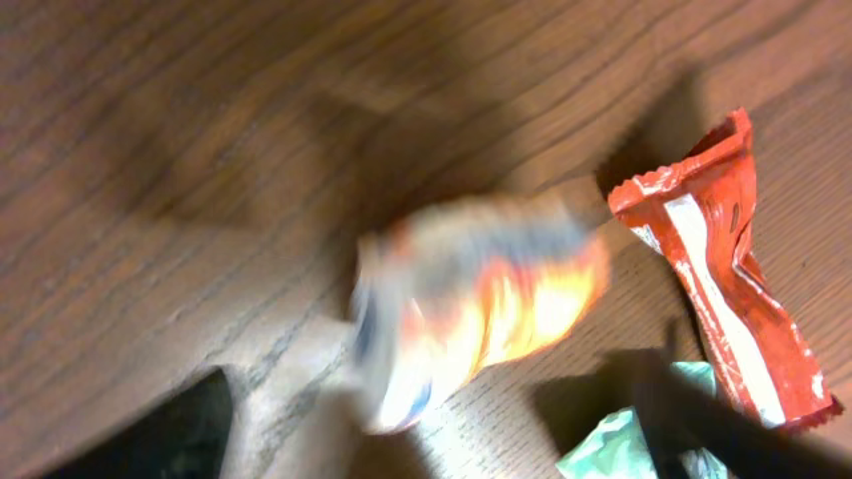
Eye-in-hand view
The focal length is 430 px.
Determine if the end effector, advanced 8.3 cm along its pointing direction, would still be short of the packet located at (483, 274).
Nope

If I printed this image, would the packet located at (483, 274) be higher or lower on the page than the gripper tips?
Higher

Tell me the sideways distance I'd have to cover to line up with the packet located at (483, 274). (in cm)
right 2

